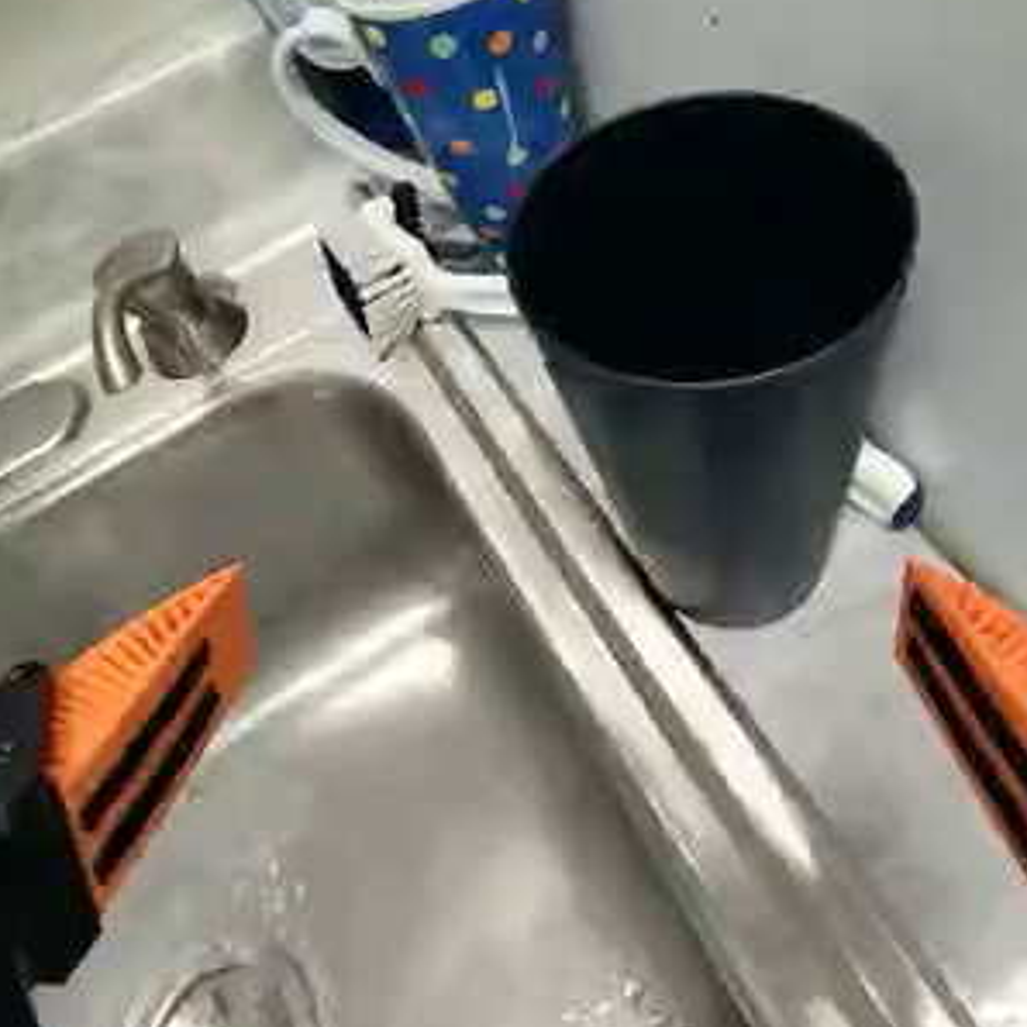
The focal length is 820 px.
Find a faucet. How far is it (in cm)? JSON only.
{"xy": [156, 301], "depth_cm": 39.3}
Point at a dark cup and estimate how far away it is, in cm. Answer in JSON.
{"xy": [715, 249], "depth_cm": 23.0}
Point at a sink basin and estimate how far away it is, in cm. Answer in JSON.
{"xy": [508, 921], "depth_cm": 43.7}
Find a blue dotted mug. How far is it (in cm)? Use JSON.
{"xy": [446, 8], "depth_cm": 30.1}
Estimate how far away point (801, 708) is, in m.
0.275
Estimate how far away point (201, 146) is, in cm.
44.8
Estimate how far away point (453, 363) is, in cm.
39.0
